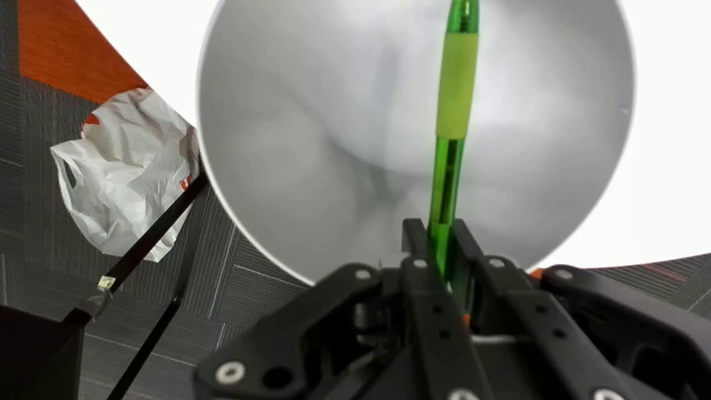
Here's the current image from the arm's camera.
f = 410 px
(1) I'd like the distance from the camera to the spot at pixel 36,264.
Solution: 125.7 centimetres
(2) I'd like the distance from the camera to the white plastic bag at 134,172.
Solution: 80.8 centimetres
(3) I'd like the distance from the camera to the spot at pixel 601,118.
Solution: 17.6 centimetres
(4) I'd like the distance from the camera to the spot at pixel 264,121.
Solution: 18.6 centimetres
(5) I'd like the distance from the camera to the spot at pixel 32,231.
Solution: 119.7 centimetres
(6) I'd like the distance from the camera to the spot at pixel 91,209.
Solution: 81.2 centimetres
